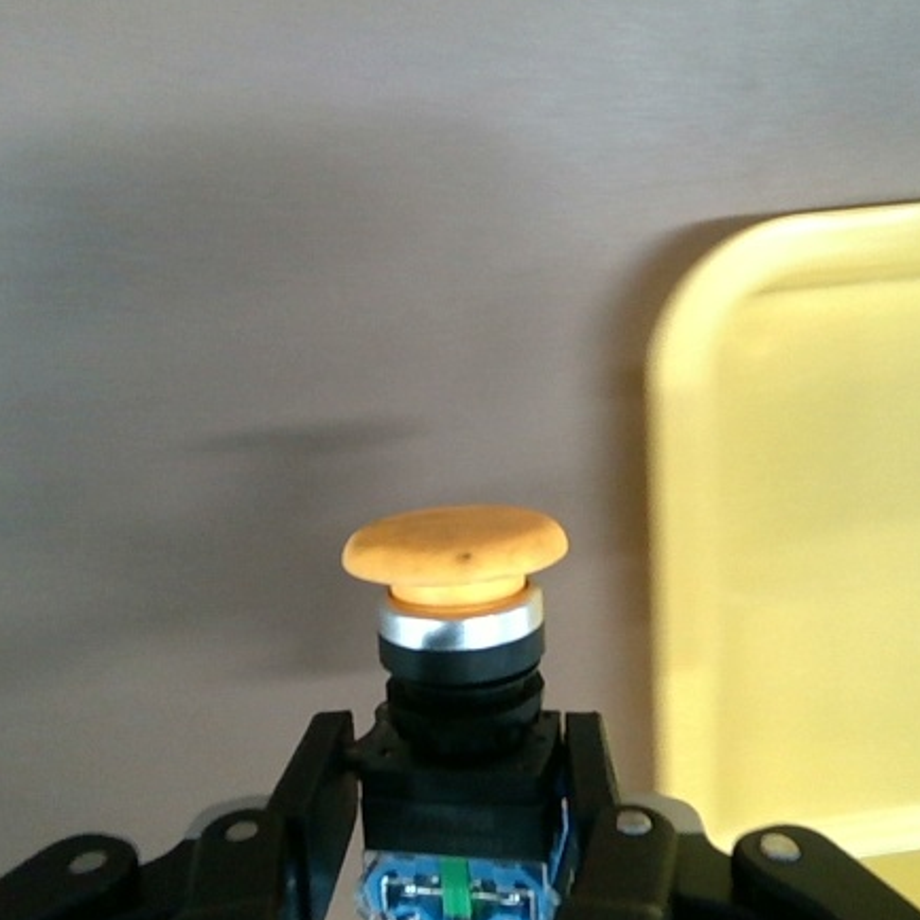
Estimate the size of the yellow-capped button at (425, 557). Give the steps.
Real size ≈ 3.6 cm
Edges: (342, 557), (560, 557)
Size in the image = 560 - 342 = 218 px
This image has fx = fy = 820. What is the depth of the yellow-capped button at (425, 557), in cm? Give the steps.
Distance = focal length * real size / size in the image = 820 * 3.6 / 218 = 13.5 cm
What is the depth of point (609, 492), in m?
0.244
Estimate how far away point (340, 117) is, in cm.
20.4
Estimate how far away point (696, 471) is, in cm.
21.5
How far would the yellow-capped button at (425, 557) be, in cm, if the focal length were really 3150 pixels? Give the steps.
Distance = focal length * real size / size in the image = 3150 * 3.6 / 218 = 52.0 cm
